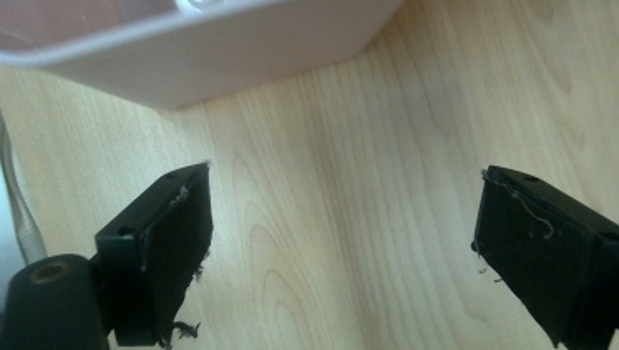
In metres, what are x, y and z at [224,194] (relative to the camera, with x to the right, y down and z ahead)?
(-0.053, 0.012, 0.224)

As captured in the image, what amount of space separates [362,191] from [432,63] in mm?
94

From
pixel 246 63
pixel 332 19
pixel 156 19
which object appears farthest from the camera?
pixel 156 19

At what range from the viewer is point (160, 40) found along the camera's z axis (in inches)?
4.12

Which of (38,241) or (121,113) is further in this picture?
(38,241)

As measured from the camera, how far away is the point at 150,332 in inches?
2.69

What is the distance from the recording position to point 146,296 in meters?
0.066

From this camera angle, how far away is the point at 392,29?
0.229 metres

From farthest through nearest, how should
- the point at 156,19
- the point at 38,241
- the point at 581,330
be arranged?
the point at 38,241, the point at 156,19, the point at 581,330

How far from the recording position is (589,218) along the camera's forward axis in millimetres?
69

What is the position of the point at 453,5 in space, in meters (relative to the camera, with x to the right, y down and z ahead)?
(0.094, -0.110, 0.232)

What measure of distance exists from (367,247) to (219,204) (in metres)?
0.098

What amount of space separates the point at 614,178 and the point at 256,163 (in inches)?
9.64

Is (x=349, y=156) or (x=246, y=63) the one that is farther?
(x=349, y=156)

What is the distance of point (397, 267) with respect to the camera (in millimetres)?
237

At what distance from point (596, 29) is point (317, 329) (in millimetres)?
274

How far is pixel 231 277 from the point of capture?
227 millimetres

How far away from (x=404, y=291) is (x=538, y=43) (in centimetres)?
18.7

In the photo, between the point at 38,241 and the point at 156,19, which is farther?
the point at 38,241

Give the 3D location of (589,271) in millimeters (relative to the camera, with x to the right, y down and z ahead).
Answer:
(51, 17, 65)

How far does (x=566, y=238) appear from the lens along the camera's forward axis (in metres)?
0.070

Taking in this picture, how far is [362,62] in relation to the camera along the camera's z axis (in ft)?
0.749

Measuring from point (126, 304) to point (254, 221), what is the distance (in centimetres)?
16.1
